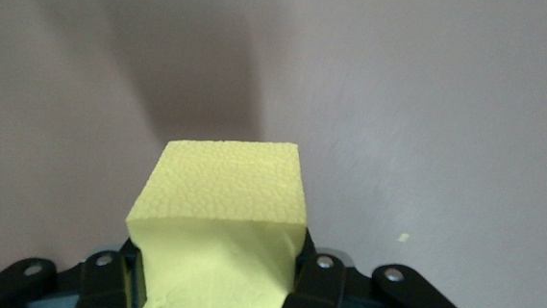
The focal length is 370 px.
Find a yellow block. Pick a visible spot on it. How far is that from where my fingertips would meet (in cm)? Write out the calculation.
Where the fingertips would meet: at (225, 240), depth ~ 16.4 cm
Yellow block: at (217, 218), depth ~ 11.6 cm
Ahead = object depth - fingertip depth = 11.6 - 16.4 = -4.8 cm
Right of the fingertips ~ 0.1 cm
Down from the fingertips ~ -2.5 cm
Straight-line distance = sqrt(ahead**2 + right**2 + down**2) = sqrt((-4.8)**2 + 0.1**2 + (-2.5)**2) = 5.4 cm
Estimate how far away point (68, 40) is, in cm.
22.9
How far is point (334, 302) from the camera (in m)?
0.090
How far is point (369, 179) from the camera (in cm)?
24.2
